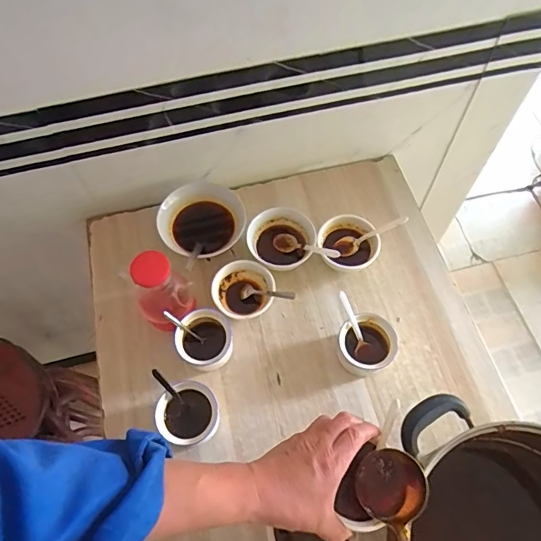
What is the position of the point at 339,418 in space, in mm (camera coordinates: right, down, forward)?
(77, 166, 503)

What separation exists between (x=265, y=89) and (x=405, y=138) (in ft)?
1.05

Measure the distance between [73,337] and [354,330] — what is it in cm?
98.2

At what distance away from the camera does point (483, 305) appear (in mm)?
1517

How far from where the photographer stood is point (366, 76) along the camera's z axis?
2.180 ft

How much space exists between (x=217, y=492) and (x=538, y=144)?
1.91m

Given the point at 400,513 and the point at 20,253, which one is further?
the point at 20,253

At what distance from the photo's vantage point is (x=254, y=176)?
830mm

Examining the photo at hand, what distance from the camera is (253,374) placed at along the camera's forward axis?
2.293ft

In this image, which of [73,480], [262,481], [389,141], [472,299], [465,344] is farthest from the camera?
[472,299]

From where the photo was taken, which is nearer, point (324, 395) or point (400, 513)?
point (400, 513)

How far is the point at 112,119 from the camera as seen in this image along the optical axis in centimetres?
64.7

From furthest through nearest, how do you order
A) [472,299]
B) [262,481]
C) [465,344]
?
[472,299]
[465,344]
[262,481]

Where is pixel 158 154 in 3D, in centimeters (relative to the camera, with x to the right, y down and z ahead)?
(-18.3, -18.9, 73.2)

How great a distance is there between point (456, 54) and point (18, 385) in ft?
3.06

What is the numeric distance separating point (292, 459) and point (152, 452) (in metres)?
0.14

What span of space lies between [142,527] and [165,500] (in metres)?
0.03

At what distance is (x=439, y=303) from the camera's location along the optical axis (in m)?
0.73

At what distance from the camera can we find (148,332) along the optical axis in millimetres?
696

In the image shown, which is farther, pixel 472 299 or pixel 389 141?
pixel 472 299

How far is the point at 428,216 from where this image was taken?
1089 mm

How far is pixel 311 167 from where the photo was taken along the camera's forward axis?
2.777ft

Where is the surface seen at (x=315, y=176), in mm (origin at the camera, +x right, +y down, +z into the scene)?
(87, -181, 863)
